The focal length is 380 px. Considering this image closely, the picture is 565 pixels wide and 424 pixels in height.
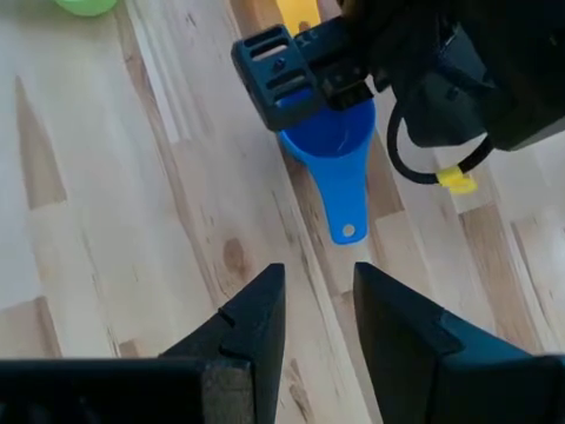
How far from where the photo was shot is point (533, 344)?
330mm

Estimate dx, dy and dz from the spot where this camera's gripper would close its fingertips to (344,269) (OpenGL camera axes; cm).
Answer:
(4.1, -3.0, -21.8)

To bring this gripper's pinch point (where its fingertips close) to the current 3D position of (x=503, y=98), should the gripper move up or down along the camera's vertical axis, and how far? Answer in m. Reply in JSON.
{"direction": "up", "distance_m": 0.056}

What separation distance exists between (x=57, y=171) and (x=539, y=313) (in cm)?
43.4

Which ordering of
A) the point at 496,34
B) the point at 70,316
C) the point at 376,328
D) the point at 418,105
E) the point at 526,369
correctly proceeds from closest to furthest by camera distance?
the point at 526,369, the point at 376,328, the point at 496,34, the point at 418,105, the point at 70,316

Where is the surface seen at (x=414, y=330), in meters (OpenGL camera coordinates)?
(0.023, -0.021, -0.067)

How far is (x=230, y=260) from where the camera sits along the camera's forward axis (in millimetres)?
322

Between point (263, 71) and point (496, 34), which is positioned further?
point (263, 71)

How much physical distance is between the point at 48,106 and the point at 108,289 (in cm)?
16.3

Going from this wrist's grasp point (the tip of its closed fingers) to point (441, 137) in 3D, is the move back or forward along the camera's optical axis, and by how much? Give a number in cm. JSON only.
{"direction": "forward", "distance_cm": 8.0}

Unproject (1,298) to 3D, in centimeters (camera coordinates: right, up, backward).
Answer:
(-22.6, -7.0, -30.9)

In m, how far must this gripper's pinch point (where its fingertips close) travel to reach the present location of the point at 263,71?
0.136

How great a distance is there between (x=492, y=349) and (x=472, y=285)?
30.5 cm

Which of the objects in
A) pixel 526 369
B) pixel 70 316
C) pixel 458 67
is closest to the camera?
pixel 526 369

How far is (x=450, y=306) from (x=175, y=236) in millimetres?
243

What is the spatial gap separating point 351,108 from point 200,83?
0.156 meters

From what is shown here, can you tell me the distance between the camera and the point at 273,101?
0.666 feet

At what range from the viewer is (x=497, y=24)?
0.361 ft

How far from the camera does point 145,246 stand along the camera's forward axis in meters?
0.319

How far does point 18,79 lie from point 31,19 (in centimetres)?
5.4

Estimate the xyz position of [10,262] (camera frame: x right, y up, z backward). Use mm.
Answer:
(-222, -41, -312)

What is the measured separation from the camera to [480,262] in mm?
334

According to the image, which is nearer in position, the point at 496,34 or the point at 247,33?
the point at 496,34

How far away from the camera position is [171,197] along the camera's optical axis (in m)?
0.324

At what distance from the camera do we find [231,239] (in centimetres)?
32.4

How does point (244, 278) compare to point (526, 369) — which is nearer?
point (526, 369)

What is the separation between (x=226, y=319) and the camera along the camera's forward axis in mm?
71
